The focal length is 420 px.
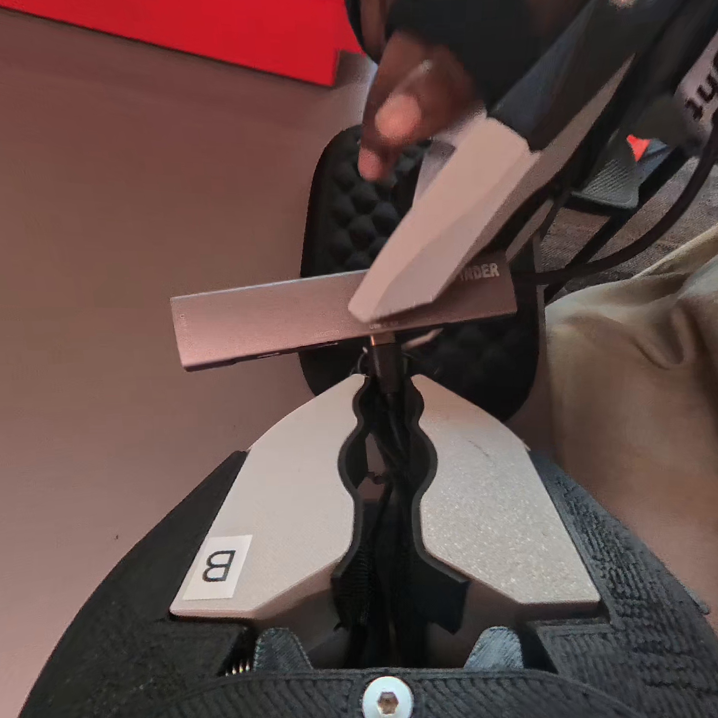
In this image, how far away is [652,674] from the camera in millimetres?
47

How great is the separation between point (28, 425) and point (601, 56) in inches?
9.38

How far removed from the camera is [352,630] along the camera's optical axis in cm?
15.2

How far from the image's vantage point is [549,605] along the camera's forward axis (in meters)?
0.057

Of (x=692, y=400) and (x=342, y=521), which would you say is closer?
(x=342, y=521)

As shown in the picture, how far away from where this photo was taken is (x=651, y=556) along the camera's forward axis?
6.3cm

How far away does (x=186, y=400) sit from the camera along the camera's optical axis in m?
0.205

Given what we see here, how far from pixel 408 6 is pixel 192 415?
0.551 feet

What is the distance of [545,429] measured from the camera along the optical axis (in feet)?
0.706

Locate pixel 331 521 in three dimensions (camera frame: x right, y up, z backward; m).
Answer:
(-0.005, -0.031, -0.075)

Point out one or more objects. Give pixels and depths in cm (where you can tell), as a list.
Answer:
- black USB-C cable (385, 361)
- grey hub (269, 326): 12.8 cm

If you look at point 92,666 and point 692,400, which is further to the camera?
point 692,400

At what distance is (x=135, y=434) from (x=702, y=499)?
26.2 centimetres

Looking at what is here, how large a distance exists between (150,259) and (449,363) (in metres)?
0.161

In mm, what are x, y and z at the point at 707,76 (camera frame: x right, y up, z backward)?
(120, 94, -150)

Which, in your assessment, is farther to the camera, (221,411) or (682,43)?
(221,411)

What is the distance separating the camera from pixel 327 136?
282mm

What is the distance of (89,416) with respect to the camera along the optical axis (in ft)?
0.650
